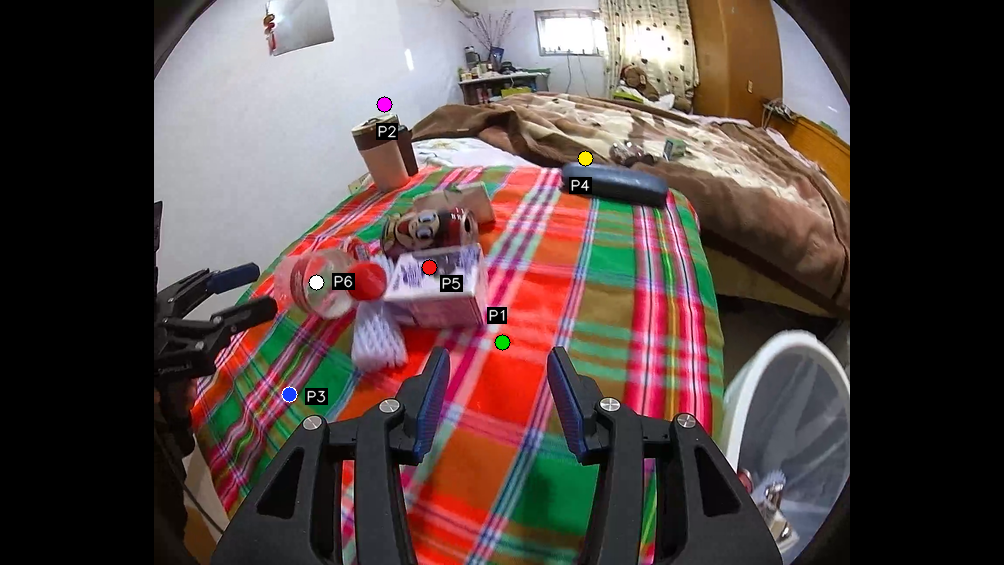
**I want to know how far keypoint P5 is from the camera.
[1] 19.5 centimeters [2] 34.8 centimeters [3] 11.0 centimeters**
1

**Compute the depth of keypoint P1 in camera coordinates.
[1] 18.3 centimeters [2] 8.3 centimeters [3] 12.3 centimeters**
1

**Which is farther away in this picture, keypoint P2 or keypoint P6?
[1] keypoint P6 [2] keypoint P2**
2

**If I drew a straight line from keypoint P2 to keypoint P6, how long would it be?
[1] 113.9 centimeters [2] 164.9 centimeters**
2

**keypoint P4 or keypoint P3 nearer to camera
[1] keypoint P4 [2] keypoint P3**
2

